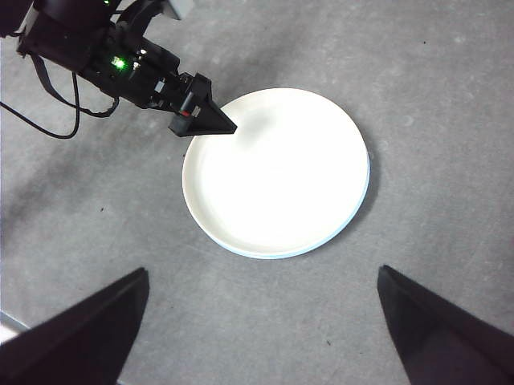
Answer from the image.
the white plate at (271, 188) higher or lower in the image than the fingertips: higher
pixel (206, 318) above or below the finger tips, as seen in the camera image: below
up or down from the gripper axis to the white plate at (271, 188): down
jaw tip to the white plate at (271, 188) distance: 288 mm
